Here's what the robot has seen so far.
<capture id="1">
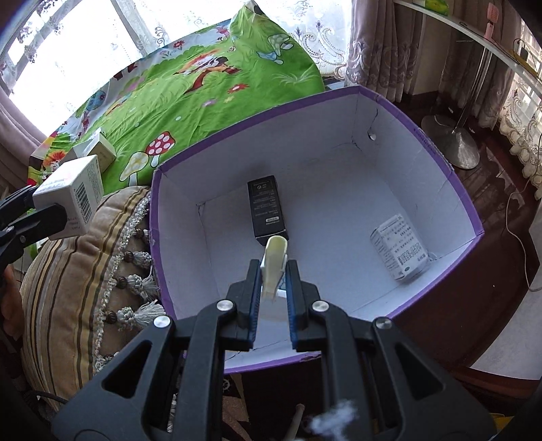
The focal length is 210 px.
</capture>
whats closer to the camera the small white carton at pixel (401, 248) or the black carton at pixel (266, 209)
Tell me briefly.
The small white carton, it seems.

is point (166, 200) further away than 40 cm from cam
no

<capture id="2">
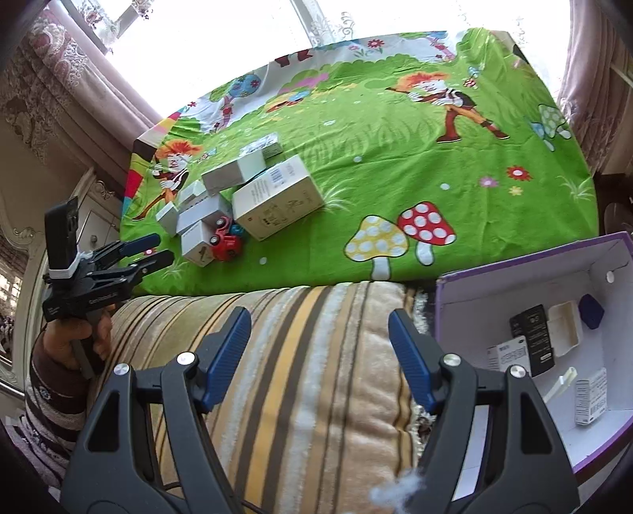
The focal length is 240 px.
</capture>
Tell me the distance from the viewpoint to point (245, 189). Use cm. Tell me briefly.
Depth: 28.1 cm.

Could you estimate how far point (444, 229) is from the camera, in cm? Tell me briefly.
Point (444, 229) sits about 22.3 cm away.

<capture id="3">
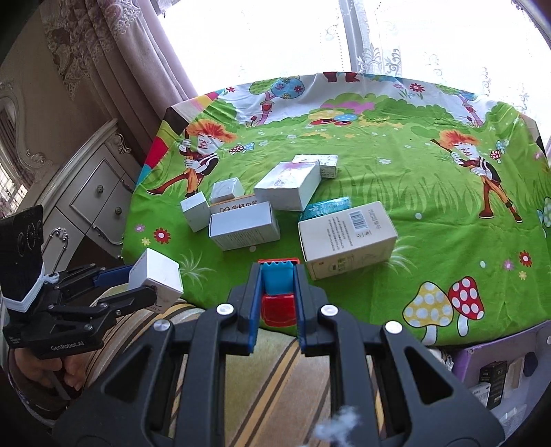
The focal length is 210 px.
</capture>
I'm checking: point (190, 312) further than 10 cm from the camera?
yes

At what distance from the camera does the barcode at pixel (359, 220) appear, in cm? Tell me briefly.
Somewhere near 20.9 cm.

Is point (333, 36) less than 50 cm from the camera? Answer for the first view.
no

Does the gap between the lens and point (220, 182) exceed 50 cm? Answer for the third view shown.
no

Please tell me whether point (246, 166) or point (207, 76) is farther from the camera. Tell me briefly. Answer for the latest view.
Point (207, 76) is the farther one.

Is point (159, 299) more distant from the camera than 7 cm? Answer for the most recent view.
yes

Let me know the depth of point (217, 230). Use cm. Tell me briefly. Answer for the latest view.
26.0 cm.

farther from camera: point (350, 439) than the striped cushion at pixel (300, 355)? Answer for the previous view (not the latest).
no

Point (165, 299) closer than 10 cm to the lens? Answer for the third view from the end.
no

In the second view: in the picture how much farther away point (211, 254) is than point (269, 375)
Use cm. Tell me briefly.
It's 16.4 cm deeper.

